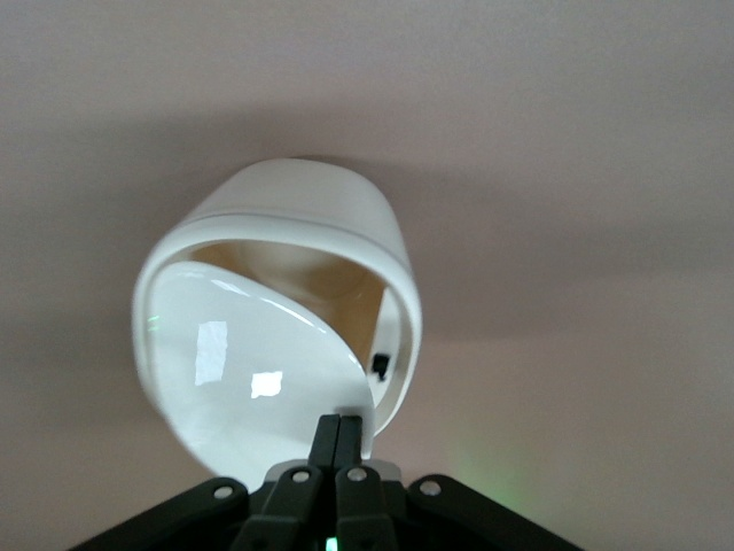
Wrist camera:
range offset point (568, 474) behind point (651, 80) (cm):
17.7
camera-to-point (462, 412) distance (cm):
40.7
closest to lens, point (431, 22) or point (148, 233):
point (431, 22)
point (218, 21) depth (from camera) (cm):
25.6
sensor-to-point (99, 358) distance (cm):
37.4
